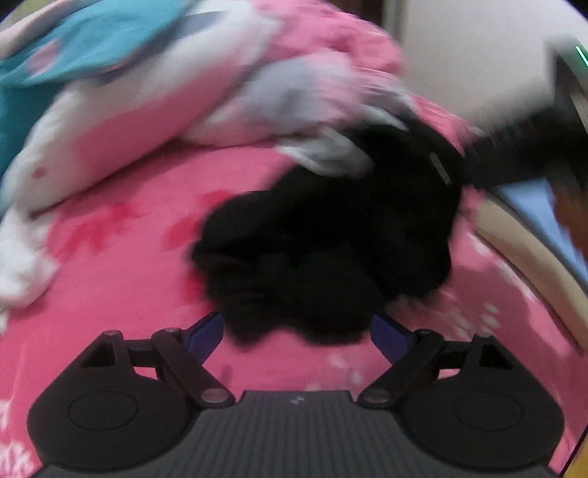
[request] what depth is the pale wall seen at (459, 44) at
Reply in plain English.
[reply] The depth of the pale wall seen at (459, 44) is 110.3 cm.
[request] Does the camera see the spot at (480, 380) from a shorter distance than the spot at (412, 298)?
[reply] Yep.
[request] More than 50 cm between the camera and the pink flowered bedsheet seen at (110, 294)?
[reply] Nope.
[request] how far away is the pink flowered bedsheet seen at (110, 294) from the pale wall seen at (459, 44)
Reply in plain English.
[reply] The vector from the pale wall seen at (459, 44) to the pink flowered bedsheet seen at (110, 294) has a length of 199.1 cm.
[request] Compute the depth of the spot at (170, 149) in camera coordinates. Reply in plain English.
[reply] In this image, the depth of the spot at (170, 149) is roughly 42.4 cm.
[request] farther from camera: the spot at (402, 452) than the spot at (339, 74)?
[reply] Nope.
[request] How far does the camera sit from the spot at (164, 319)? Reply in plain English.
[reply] From the viewpoint of this photo, the spot at (164, 319) is 22.6 cm away.
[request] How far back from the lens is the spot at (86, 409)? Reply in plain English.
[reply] In camera coordinates, the spot at (86, 409) has a depth of 4.3 cm.
